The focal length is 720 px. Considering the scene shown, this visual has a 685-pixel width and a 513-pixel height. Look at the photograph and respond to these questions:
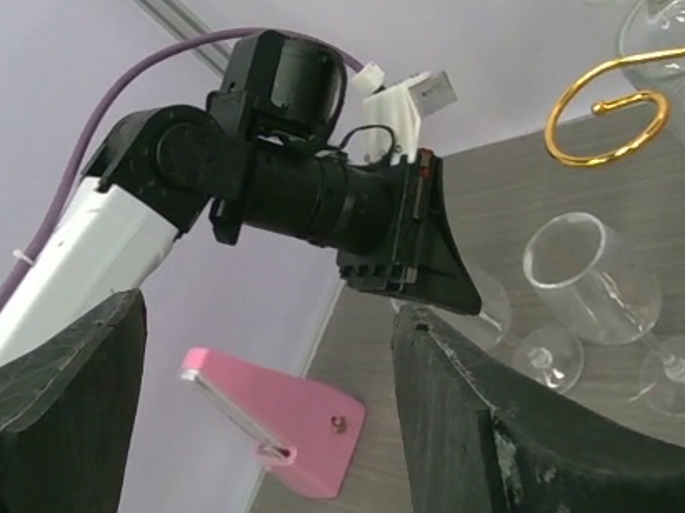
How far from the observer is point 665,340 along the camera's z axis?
602 millimetres

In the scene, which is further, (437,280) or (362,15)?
(362,15)

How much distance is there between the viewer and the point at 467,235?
85.0 centimetres

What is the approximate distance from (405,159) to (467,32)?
14.52 inches

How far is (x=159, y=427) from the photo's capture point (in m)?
0.86

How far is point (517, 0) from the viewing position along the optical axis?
2.439 feet

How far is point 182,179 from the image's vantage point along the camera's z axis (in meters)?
0.40

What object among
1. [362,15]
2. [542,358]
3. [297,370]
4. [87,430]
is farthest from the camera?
[297,370]

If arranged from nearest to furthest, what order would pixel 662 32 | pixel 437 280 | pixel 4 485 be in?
pixel 4 485
pixel 662 32
pixel 437 280

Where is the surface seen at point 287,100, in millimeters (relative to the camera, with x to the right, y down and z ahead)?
(-35, -97, 443)

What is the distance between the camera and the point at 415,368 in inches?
5.03

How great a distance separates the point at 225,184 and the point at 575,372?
1.239ft

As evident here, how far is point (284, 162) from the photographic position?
445mm

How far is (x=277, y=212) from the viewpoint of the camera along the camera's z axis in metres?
0.45

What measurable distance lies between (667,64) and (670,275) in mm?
337

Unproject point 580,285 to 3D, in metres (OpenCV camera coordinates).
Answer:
(0.147, 0.018, 0.464)

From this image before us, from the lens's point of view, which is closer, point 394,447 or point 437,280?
point 437,280

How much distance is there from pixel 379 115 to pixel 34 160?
1.530 feet

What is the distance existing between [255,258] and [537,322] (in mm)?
414

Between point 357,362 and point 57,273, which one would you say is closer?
point 57,273

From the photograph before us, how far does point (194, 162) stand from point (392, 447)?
0.44 meters

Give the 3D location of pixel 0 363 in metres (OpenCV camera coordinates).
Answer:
(-0.179, 0.056, 0.364)

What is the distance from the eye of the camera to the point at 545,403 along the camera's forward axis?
95mm
